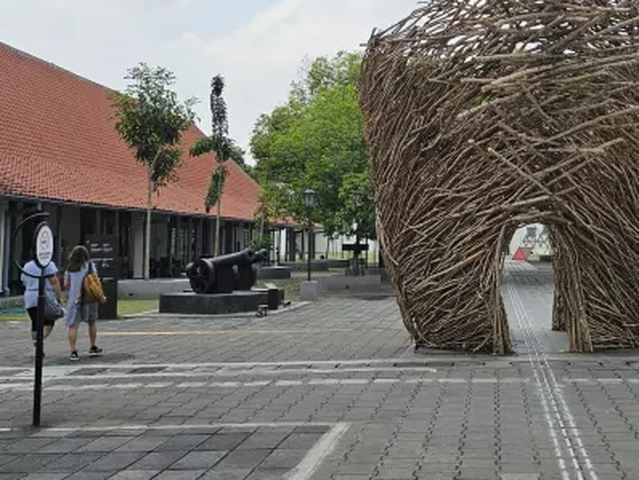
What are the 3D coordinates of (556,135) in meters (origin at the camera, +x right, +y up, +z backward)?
(2.79, 1.23, -10.09)

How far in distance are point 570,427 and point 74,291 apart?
312 inches

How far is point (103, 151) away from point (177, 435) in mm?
25493

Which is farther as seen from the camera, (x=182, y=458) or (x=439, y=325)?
(x=439, y=325)

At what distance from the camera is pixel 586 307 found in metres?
11.0

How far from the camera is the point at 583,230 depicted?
1032 cm

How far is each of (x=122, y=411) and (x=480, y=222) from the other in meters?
4.42

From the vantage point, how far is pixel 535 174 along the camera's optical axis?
10.1 metres

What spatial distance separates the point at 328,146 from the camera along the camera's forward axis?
31371mm

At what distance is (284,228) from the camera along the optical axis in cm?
5123

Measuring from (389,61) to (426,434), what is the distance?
18.8 feet

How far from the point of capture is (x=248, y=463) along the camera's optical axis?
627 centimetres

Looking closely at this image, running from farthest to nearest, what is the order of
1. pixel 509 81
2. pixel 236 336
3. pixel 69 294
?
1. pixel 236 336
2. pixel 69 294
3. pixel 509 81

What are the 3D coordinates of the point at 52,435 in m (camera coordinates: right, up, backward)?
(-2.02, -1.50, -7.56)

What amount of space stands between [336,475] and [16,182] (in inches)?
773

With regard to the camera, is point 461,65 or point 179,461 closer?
point 179,461

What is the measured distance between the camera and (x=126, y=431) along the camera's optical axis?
761 cm

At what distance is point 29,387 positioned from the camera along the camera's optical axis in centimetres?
1030

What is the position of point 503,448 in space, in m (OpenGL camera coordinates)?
(1.32, -1.49, -6.33)

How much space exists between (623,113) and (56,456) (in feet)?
22.7

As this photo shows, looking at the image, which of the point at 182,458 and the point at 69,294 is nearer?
the point at 182,458

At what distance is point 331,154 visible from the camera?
3112cm

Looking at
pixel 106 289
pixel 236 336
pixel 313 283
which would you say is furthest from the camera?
pixel 313 283
